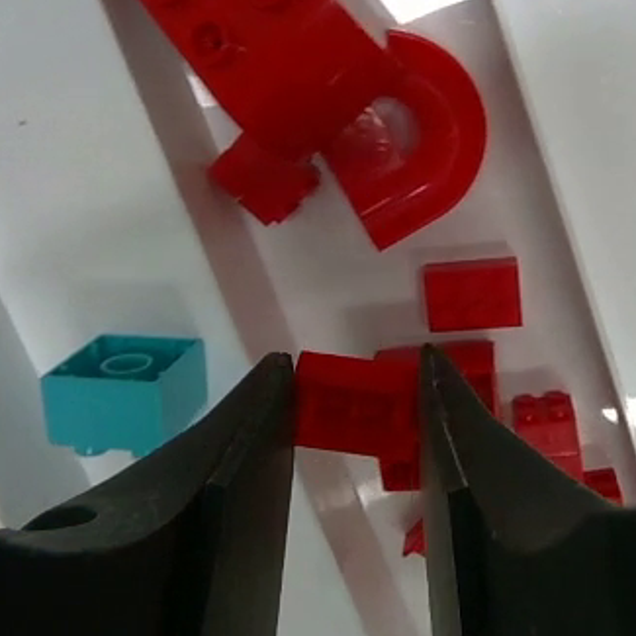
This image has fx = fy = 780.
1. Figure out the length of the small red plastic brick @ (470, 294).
23 mm.
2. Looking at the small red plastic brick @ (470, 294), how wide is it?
16 mm.
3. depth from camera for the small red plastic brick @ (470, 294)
192 mm.
